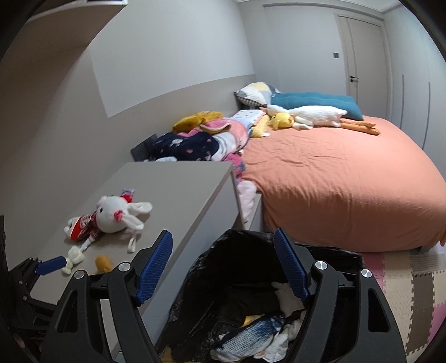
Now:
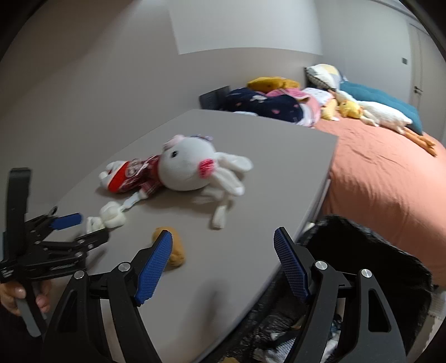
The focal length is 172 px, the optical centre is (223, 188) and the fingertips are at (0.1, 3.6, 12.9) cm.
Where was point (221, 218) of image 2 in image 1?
[131, 246]
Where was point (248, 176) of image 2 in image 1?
[152, 214]
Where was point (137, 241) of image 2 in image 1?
[91, 268]
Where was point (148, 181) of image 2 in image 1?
[93, 229]
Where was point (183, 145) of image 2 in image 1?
[105, 203]
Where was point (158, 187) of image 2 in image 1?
[99, 232]
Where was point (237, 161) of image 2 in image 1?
[143, 206]
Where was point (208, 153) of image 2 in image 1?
[119, 206]
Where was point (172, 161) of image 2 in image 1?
[100, 215]
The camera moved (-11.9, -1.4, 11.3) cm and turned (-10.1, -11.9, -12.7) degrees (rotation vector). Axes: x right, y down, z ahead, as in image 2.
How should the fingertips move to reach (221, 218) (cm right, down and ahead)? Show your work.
Same point in image 1: (131, 246)
Lens distortion: too large to triangulate
Depth by eye ~ 20.4 cm
Right of the camera = (x - centre x) * depth / focal length = (221 - 223) * 20.4 / 172 = -0.2 cm
Down from the camera = (y - centre y) * depth / focal length = (218 - 188) * 20.4 / 172 = 3.6 cm
Offset = (right, down, depth) - fingertips = (-0.2, 3.6, 20.4) - (0.1, 3.6, 12.9) = (-0.3, 0.0, 7.5) cm
Would the fingertips close on that exact spot? no
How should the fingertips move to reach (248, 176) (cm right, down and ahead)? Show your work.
Same point in image 1: (152, 214)
Lens distortion: too large to triangulate
Depth by eye ~ 26.0 cm
Right of the camera = (x - centre x) * depth / focal length = (248 - 223) * 26.0 / 172 = 3.8 cm
Down from the camera = (y - centre y) * depth / focal length = (176 - 188) * 26.0 / 172 = -1.8 cm
Offset = (right, down, depth) - fingertips = (3.8, -1.8, 26.0) - (0.1, 3.6, 12.9) = (3.7, -5.4, 13.1) cm
Would the fingertips close on that exact spot? no
